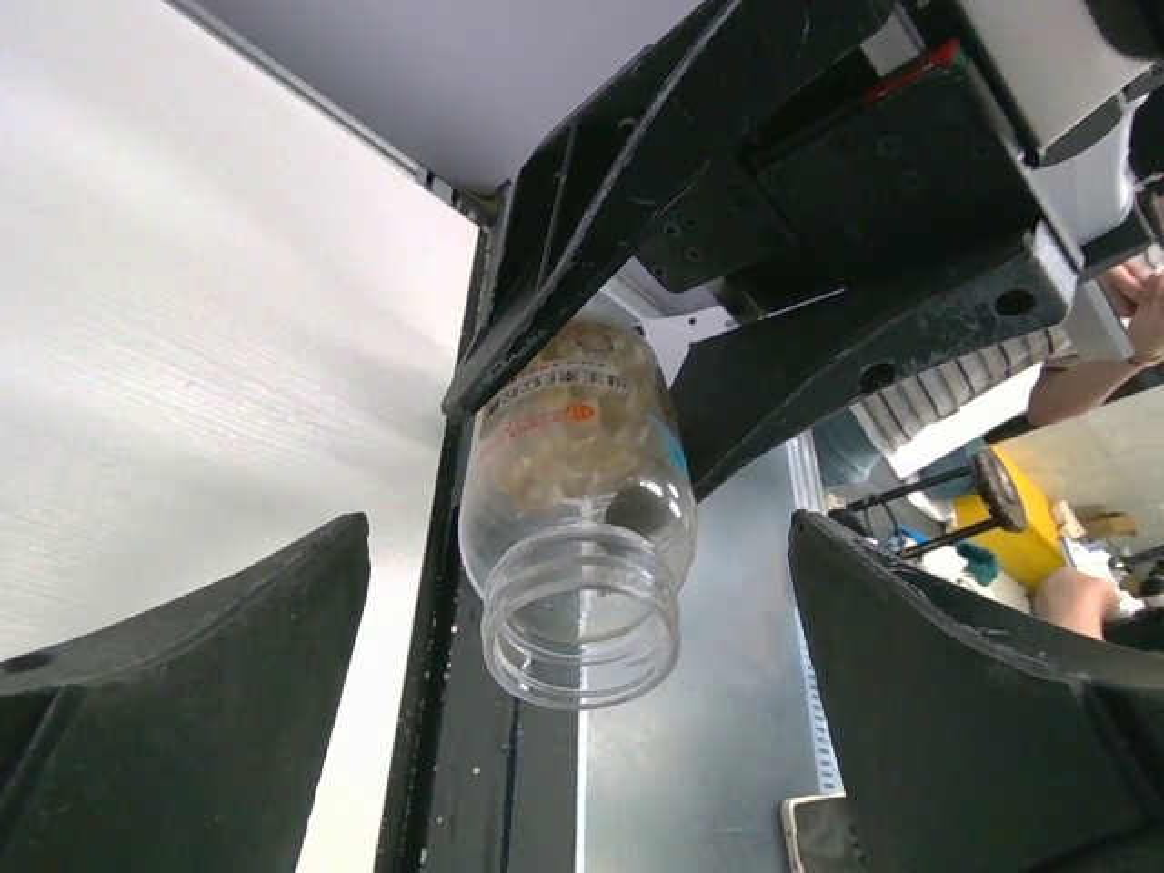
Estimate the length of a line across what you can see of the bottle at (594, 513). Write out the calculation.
Real size ≈ 5.0 cm
Edge pixels: (461, 513), (695, 513)
Apparent size = 695 - 461 = 234 px
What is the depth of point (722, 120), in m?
0.14
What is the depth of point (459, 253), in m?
0.65
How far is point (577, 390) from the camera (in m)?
0.16
